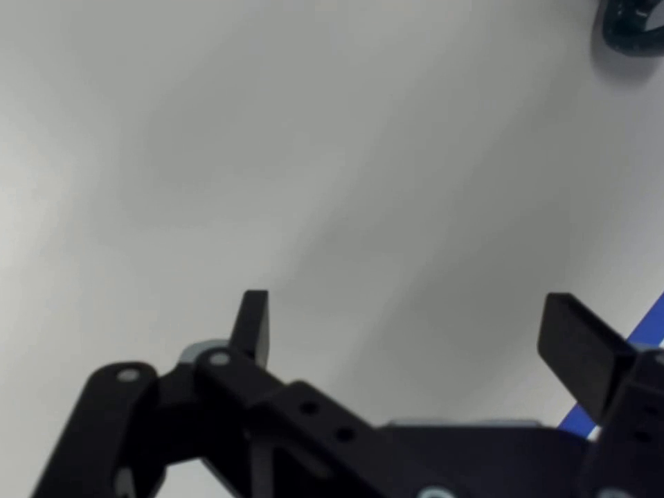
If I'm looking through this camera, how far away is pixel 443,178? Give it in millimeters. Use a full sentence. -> In this image, the depth of pixel 443,178 is roughly 280 millimeters.
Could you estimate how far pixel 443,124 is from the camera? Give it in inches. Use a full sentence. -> In this image, the depth of pixel 443,124 is roughly 10.8 inches.
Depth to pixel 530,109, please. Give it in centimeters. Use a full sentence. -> The range from the camera to pixel 530,109 is 28.8 centimeters.
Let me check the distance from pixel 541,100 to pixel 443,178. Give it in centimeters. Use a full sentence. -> A string stretched from pixel 541,100 to pixel 443,178 would measure 7.2 centimeters.
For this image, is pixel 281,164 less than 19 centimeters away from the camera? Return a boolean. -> false
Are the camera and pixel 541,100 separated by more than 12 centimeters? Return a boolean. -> true
